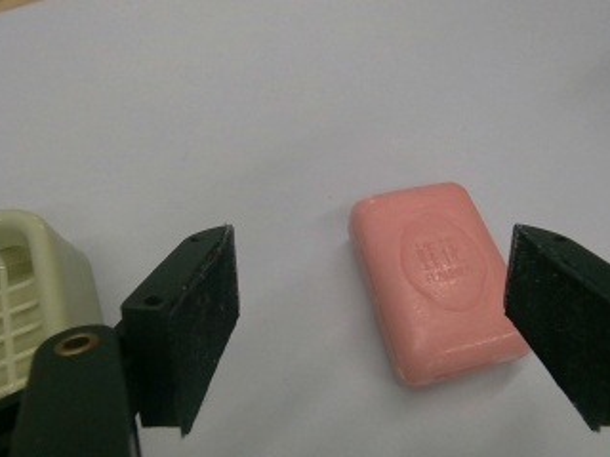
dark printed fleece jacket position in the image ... no dark printed fleece jacket visible
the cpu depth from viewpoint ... no cpu in view
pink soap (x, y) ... (437, 277)
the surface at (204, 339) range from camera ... 80mm
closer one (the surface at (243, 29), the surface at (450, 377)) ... the surface at (450, 377)
